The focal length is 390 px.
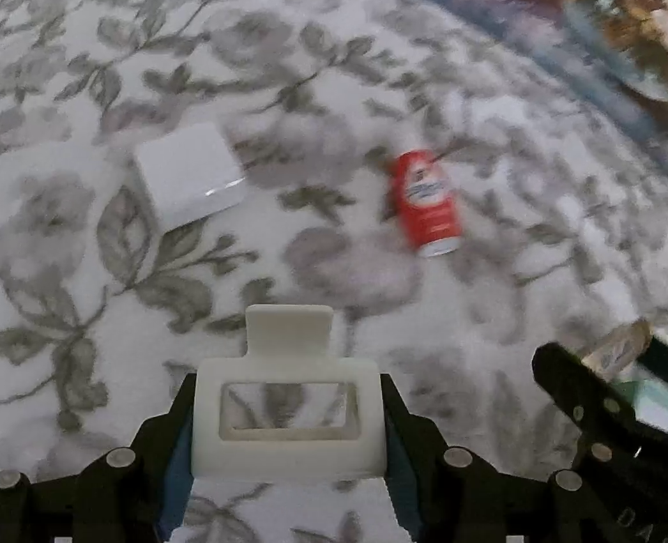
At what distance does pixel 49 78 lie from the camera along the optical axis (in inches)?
7.38

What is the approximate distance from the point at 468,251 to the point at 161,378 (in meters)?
0.168

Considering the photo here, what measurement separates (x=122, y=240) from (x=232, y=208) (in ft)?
0.182

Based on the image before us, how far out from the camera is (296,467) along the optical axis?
0.288 ft

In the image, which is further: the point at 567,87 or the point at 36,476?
the point at 567,87

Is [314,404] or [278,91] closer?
[314,404]

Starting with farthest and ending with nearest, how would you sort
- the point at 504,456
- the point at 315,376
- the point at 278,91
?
1. the point at 278,91
2. the point at 504,456
3. the point at 315,376

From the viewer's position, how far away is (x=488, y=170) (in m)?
0.235

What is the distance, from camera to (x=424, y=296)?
0.631 ft

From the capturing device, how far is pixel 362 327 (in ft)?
0.588

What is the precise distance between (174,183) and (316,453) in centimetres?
12.4

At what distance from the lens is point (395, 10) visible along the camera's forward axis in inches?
11.37

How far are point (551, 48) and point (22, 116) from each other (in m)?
0.448

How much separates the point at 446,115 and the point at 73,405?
0.272 metres

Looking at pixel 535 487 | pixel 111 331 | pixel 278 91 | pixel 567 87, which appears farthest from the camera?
pixel 567 87

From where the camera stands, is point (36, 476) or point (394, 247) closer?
point (36, 476)

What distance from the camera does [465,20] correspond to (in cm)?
31.4

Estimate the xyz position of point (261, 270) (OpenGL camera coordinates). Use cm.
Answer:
(-3.3, 0.0, -17.7)

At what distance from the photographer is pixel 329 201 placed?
0.199m

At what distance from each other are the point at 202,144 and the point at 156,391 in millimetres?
112

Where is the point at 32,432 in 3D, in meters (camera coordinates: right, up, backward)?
(-0.129, -0.071, -0.123)

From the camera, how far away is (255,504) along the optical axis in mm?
140

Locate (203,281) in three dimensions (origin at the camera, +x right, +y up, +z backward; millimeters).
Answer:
(-58, -4, -168)
